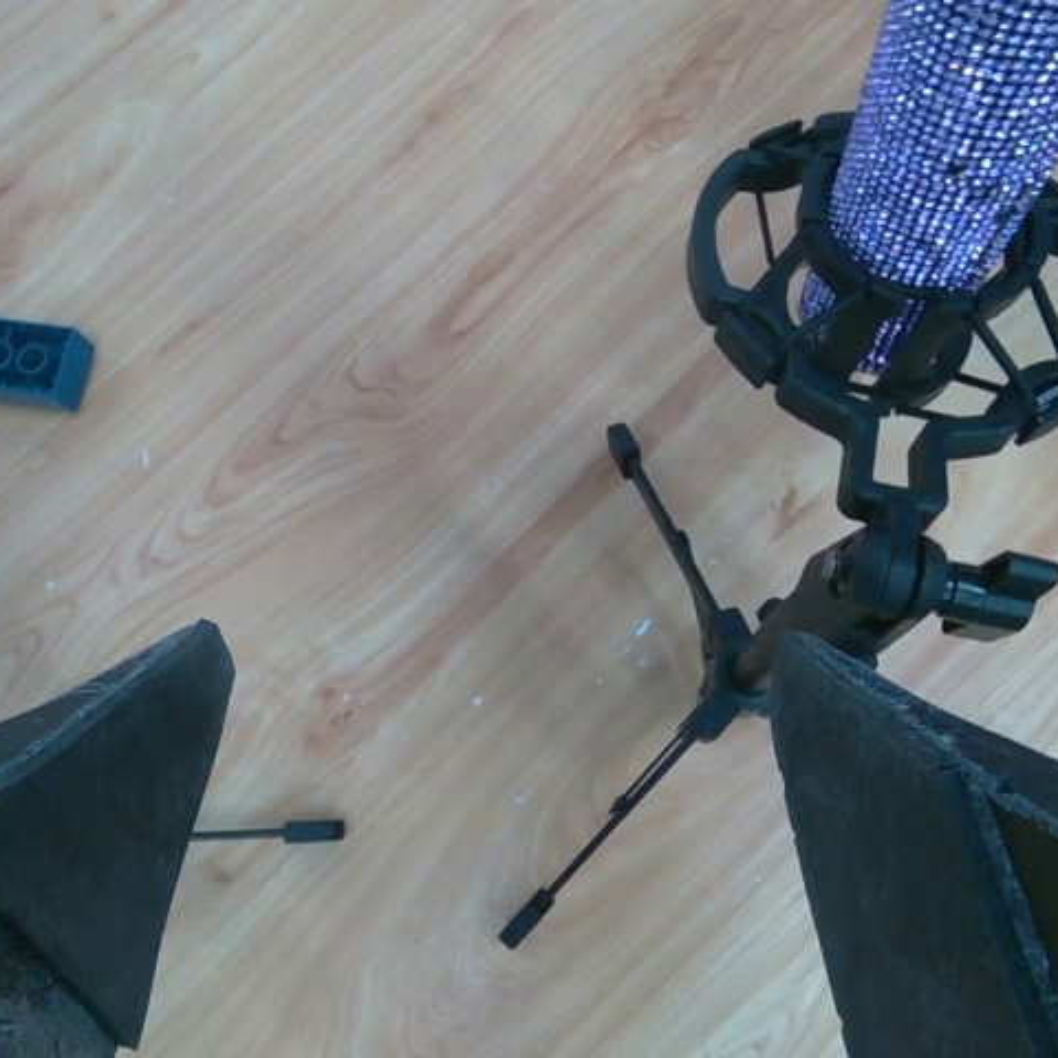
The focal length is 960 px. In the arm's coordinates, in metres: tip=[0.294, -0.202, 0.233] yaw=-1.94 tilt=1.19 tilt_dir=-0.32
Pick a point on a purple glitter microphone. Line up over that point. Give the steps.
Purple glitter microphone: pixel (995, 67)
Where the gripper would land: (558, 757)
Gap right in the image ≈ 0.084 m
Gap up in the image ≈ 0.094 m
Image right, in the arm's axes = (cos(yaw), sin(yaw)) = (cos(-1.94), sin(-1.94)) = (-0.361, -0.933)
Image up, in the arm's axes = (-sin(yaw), cos(yaw)) = (0.933, -0.361)
Move = gap right * image right + gap up * image up = 0.084 * (-0.361, -0.933) + 0.094 * (0.933, -0.361) = (0.057, -0.112) m
Target = tip + move = (0.294, -0.202) + (0.057, -0.112) = (0.351, -0.314) m
Length of the move = sqrt(0.057^2 + (-0.112)^2) = 0.126 m
Lined up to begin with (within 0.02 m)? 0.126 >= 0.02, so no
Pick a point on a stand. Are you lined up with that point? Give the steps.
Stand: pixel (307, 832)
Where the gripper would land: (558, 757)
Gap right in the image ≈ -0.092 m
Gap up in the image ≈ -0.027 m
Image right, in the arm's axes = (cos(yaw), sin(yaw)) = (cos(-1.94), sin(-1.94)) = (-0.361, -0.933)
Image up, in the arm's axes = (-sin(yaw), cos(yaw)) = (0.933, -0.361)
Move = gap right * image right + gap up * image up = -0.092 * (-0.361, -0.933) + (-0.027) * (0.933, -0.361) = (0.008, 0.096) m
Target = tip + move = (0.294, -0.202) + (0.008, 0.096) = (0.302, -0.106) m
Length of the move = sqrt(0.008^2 + 0.096^2) = 0.096 m
Lined up (within 0.02 m)? 0.096 >= 0.02, so no
